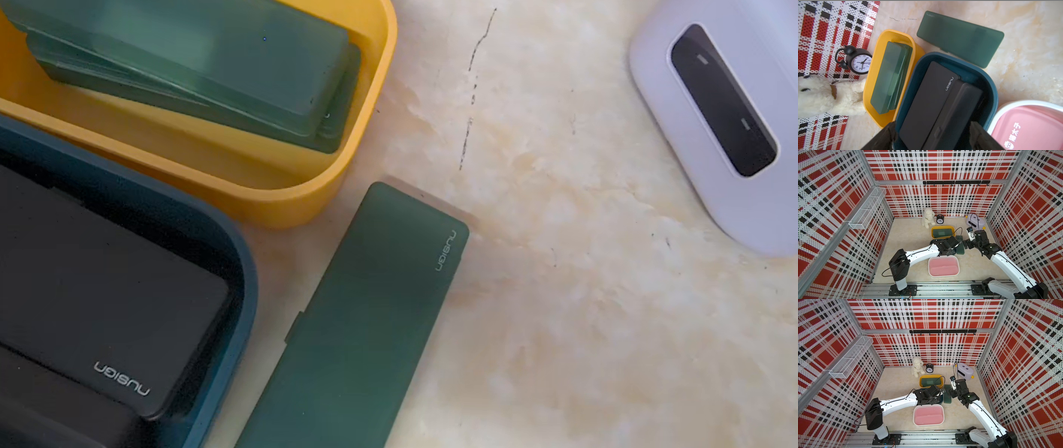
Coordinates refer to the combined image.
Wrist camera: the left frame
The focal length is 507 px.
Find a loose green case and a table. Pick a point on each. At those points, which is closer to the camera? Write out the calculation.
Loose green case: pixel (334, 378), depth: about 27.6 cm
Table: pixel (568, 403), depth: about 31.1 cm
Compare the depths: 27.6 < 31.1
Closer to the camera: loose green case
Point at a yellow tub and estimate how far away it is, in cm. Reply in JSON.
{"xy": [279, 200], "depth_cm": 26.5}
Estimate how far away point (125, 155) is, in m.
0.26
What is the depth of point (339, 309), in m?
0.29
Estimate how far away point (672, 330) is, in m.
0.34
